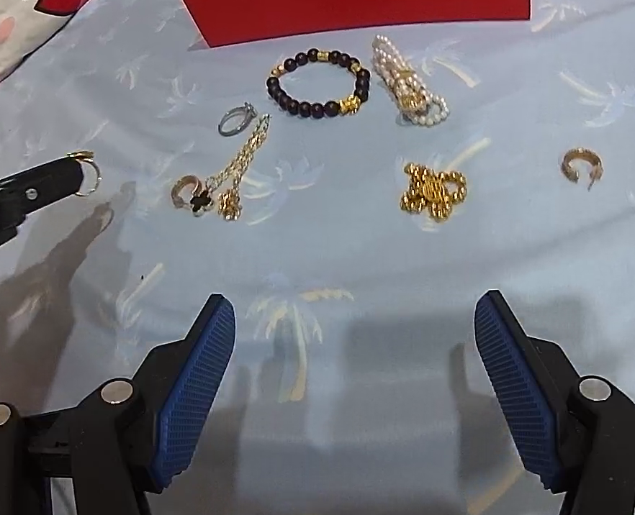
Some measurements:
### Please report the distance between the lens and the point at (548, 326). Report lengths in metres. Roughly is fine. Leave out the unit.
0.14

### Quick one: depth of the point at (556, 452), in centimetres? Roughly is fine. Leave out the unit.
7

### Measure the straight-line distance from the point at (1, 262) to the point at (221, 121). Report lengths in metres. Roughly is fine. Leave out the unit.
0.19

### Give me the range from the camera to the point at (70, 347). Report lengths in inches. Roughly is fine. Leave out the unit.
8

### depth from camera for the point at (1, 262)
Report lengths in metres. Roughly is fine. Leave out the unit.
0.26

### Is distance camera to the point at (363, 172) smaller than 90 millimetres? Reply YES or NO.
NO

